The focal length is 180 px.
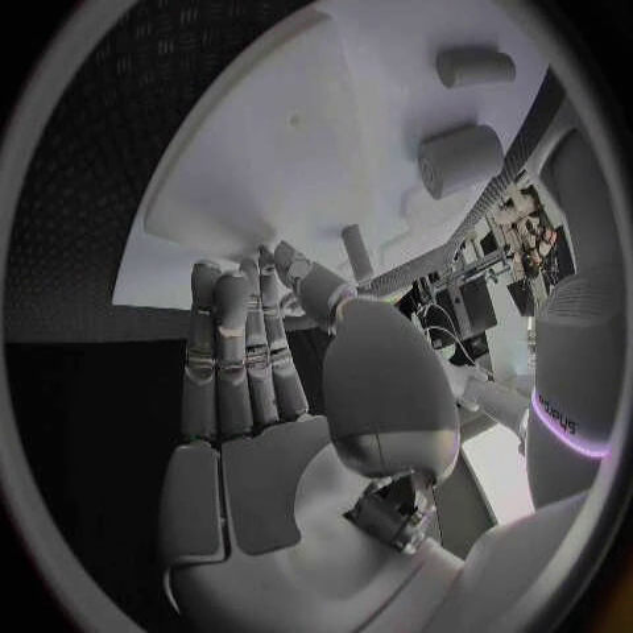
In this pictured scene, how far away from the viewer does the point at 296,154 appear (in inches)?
2.80

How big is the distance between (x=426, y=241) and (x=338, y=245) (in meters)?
0.20

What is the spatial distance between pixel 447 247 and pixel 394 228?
299 mm

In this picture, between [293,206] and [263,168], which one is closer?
[263,168]

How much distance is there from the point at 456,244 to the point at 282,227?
49.1 cm

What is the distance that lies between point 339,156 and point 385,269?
290 mm

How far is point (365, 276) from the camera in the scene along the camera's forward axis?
13.4 cm

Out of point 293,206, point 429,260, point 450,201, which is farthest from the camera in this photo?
point 429,260

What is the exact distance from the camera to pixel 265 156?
0.215ft

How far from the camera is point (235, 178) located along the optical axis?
0.07 meters

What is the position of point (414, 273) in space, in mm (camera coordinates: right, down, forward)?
(327, -107, 503)

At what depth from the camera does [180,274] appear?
0.413ft

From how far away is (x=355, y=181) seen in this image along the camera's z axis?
0.10 meters

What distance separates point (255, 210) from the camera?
3.57 inches

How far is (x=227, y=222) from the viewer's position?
0.292 feet

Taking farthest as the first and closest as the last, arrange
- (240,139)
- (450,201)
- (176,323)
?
(176,323) → (450,201) → (240,139)

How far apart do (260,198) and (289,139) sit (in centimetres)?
3.1

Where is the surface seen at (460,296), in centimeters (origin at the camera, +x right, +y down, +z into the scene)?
(99.1, -10.3, 93.1)

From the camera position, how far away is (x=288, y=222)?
4.39 inches

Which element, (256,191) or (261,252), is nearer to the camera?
(256,191)

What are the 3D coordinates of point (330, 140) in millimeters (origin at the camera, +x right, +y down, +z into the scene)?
(9, -70, 71)

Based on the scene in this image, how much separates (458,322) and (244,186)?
1.34m

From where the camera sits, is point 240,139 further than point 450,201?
No
